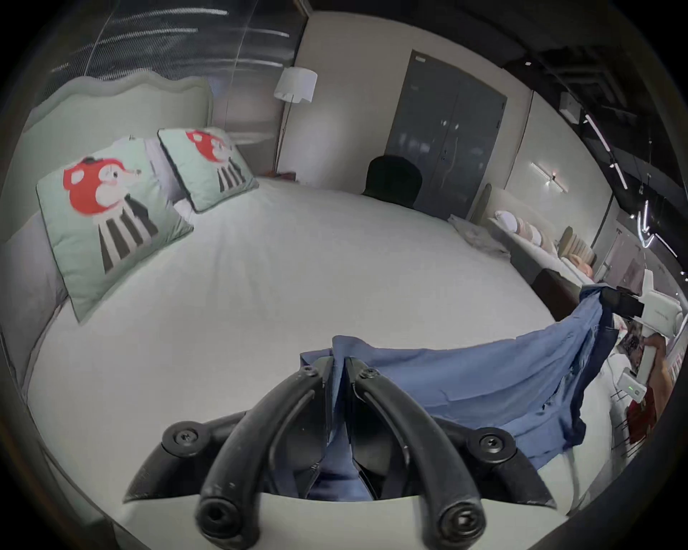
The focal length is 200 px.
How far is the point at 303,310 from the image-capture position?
1.191 feet

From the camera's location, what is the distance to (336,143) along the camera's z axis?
6.992ft

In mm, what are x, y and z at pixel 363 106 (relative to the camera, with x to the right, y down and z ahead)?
(219, -1987, 1871)

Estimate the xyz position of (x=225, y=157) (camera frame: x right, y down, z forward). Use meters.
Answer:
(-0.505, -0.499, 0.677)

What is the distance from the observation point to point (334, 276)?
0.46 metres

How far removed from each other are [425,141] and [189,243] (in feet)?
8.82

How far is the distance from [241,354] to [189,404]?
0.11 metres

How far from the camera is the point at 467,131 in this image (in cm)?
189.1

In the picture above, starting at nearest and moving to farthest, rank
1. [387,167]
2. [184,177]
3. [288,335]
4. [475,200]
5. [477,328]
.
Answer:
[288,335], [477,328], [184,177], [387,167], [475,200]

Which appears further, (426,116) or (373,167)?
(426,116)

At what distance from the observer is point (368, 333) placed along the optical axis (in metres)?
0.35

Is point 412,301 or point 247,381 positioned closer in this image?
point 247,381

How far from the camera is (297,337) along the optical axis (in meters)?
0.31

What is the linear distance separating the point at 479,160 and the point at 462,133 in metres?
0.45

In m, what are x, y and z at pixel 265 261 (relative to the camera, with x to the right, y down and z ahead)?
(-0.184, -0.030, 0.450)

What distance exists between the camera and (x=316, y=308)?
375mm

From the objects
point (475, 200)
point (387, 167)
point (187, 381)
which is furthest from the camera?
point (475, 200)

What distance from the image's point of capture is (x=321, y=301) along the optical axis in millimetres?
391

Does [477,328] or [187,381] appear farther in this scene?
[477,328]

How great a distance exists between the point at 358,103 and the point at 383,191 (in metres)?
1.35

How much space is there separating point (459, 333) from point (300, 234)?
19.69 inches

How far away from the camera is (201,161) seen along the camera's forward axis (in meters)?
0.57

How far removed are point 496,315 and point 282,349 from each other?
570mm
